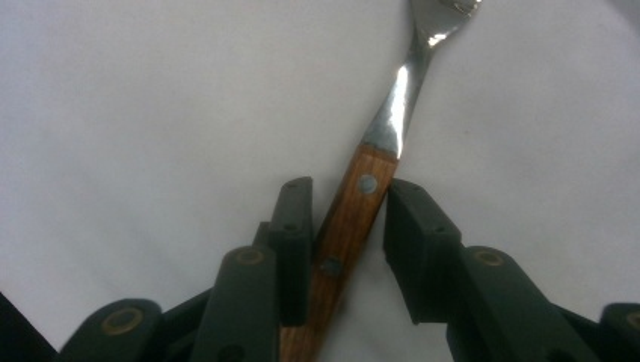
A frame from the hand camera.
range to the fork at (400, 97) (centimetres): 10.6
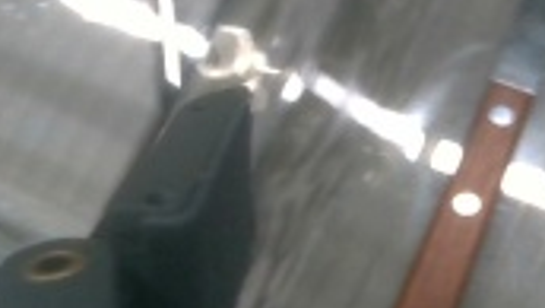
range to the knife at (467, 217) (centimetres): 18.6
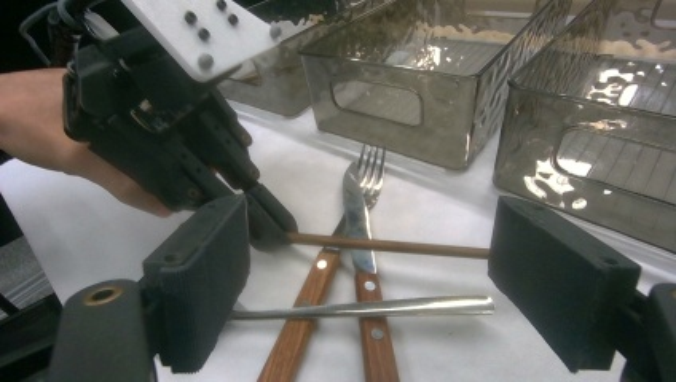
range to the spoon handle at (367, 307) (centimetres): 17.1
